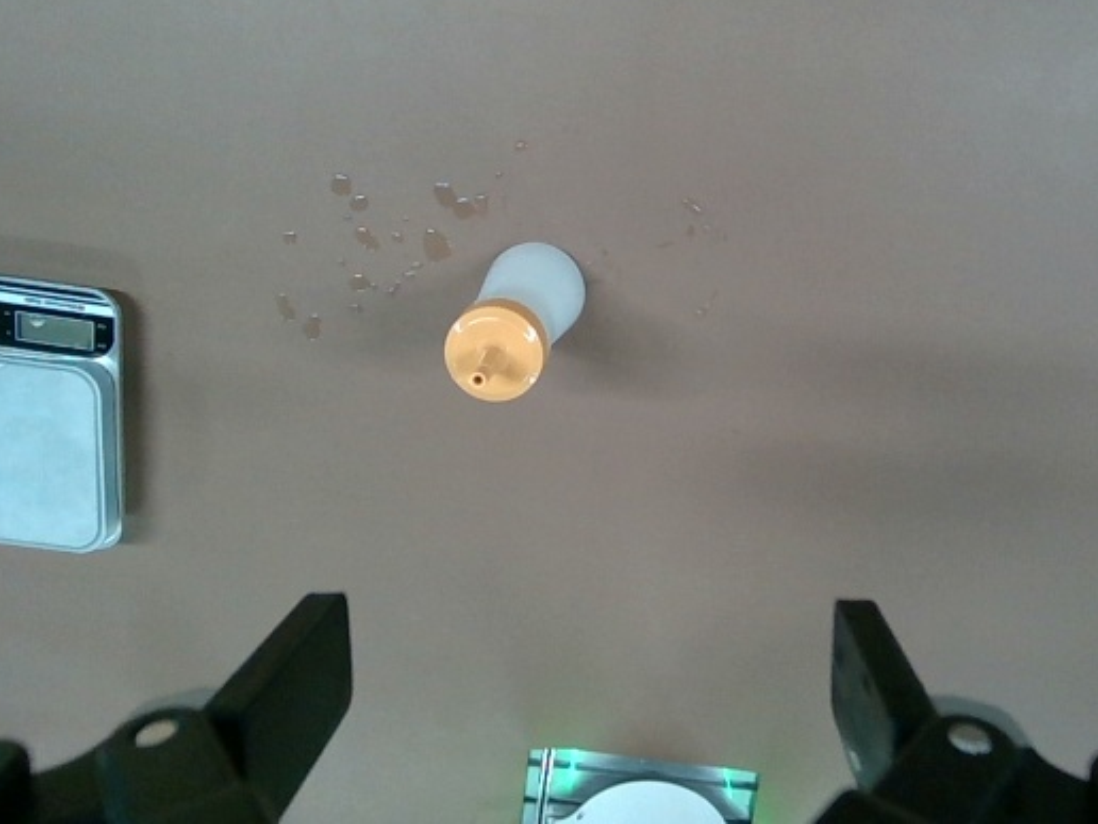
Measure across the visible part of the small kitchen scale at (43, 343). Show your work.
Physical span: about 19.7 cm
Edge pixels: (43, 282), (43, 548)
Span in pixels = 548 - 282 = 266 px
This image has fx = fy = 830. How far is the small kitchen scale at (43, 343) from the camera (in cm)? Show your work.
Depth = focal length * physical span / span in pixels = 830 * 19.7 / 266 = 61.5 cm
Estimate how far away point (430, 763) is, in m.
0.69
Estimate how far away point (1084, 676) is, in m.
0.67
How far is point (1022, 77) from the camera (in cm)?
55.8
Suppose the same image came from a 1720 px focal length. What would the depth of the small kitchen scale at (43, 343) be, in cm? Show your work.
Depth = focal length * physical span / span in pixels = 1720 * 19.7 / 266 = 127.4 cm
